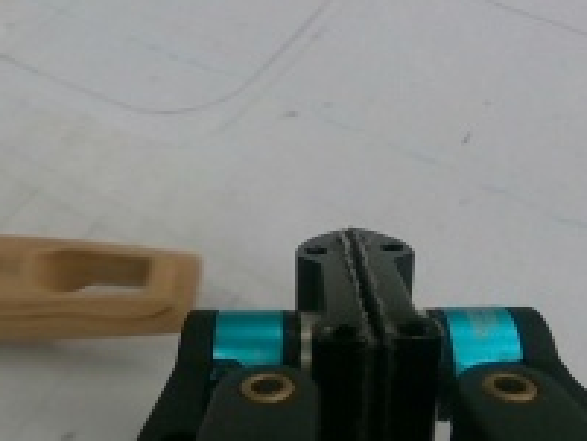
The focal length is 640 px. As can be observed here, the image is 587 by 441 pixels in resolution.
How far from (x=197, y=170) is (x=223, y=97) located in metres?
0.027

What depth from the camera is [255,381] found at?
2.76 inches

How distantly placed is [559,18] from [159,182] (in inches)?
5.31

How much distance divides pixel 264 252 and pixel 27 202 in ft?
0.194

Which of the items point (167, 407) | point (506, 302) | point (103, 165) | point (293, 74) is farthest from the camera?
point (293, 74)

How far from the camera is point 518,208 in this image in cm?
15.6

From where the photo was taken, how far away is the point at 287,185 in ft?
0.521

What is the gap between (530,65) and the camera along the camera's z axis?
189 mm

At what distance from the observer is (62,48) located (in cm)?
18.8

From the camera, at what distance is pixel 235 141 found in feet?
0.548

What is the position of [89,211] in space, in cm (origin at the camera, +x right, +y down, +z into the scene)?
(-4.9, -0.2, 15.2)

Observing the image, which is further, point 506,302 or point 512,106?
point 512,106

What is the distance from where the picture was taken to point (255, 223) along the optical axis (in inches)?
5.96

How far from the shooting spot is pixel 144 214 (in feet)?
0.499

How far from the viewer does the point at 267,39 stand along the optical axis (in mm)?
193

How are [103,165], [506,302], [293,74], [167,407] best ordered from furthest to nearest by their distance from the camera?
[293,74]
[103,165]
[506,302]
[167,407]

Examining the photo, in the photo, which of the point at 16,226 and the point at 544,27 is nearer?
the point at 16,226

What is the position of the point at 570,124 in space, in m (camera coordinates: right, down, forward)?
(0.075, -0.026, 0.175)

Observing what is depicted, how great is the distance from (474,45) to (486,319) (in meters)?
0.131

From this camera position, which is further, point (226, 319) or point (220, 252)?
point (220, 252)

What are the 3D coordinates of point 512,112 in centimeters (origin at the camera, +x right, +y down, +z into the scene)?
(6.0, -2.9, 17.7)

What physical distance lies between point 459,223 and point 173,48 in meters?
0.098

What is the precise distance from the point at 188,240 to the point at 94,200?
2.6 cm
